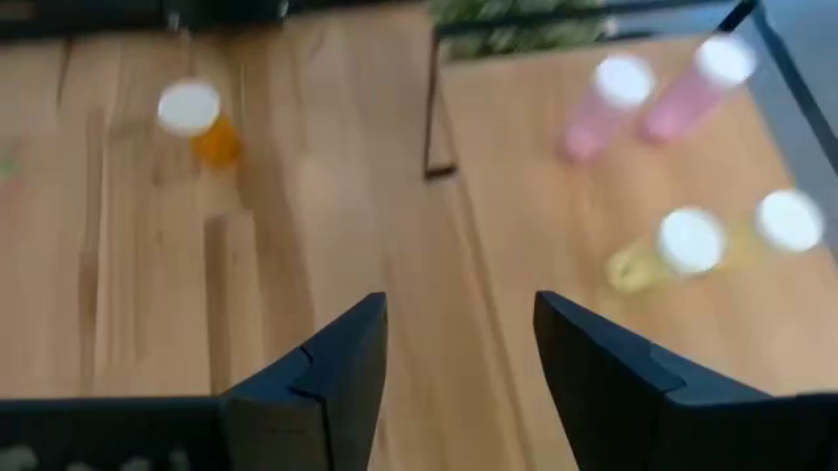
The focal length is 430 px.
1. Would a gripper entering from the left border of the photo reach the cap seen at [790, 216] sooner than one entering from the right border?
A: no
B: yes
A
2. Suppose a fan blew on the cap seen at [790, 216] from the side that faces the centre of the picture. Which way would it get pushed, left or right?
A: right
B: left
A
